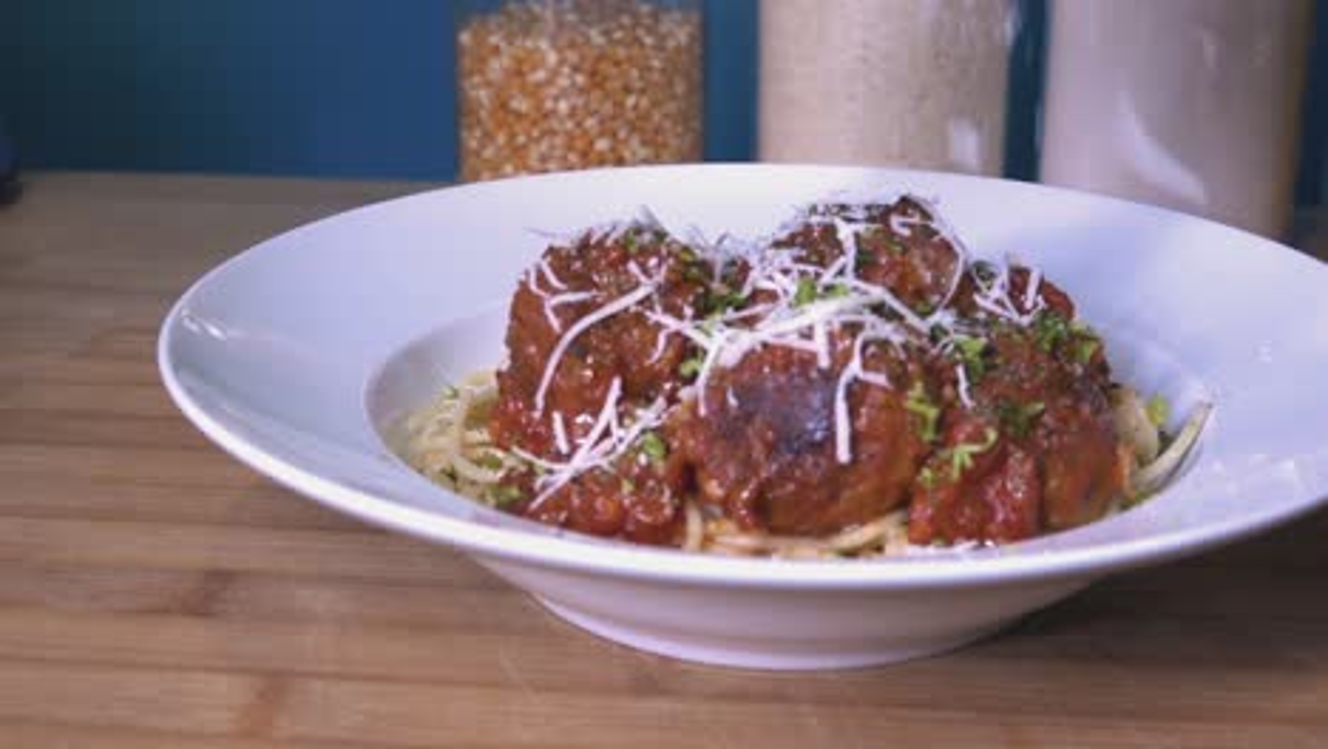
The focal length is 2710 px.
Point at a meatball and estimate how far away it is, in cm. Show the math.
Position in the image: (798, 441)
Opposite edges: (673, 435), (926, 449)
Size in pixels = sqrt((926 - 673)**2 + (449 - 435)**2) = 253 px
Actual size ~ 5.3 cm
Distance = focal length * actual size / size in pixels = 2710 * 5.3 / 253 = 56.8 cm
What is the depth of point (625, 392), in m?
0.61
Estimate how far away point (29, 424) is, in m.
0.71
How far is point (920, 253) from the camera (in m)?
0.62
